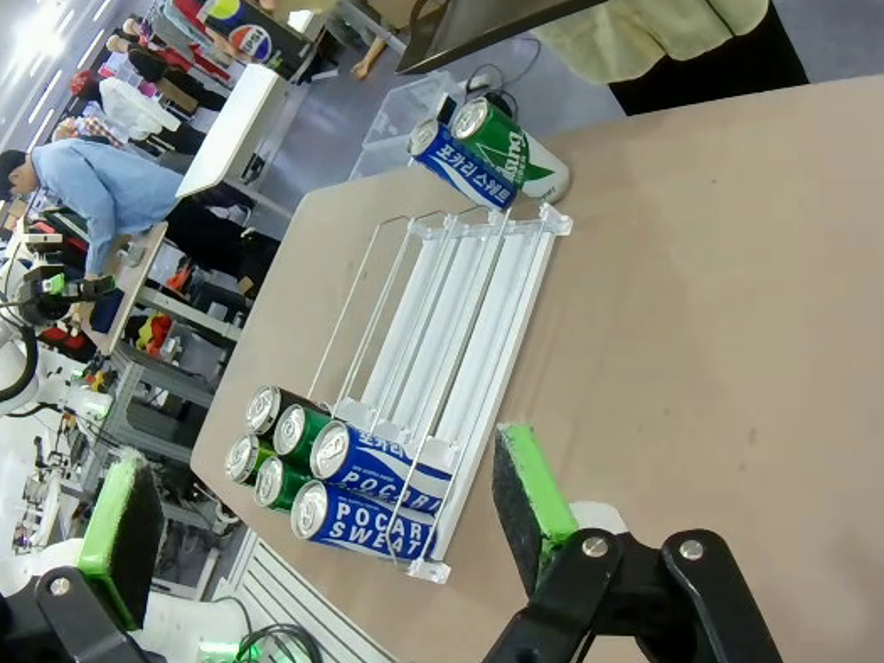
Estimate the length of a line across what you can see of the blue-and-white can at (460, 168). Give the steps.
Real span ≈ 13.5 cm
Endpoints: (415, 130), (506, 207)
Span in the image = √((506 - 415)² + (207 - 130)²) = 119 px
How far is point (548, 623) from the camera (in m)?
0.081
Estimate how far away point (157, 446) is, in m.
2.586
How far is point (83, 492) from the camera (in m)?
2.555
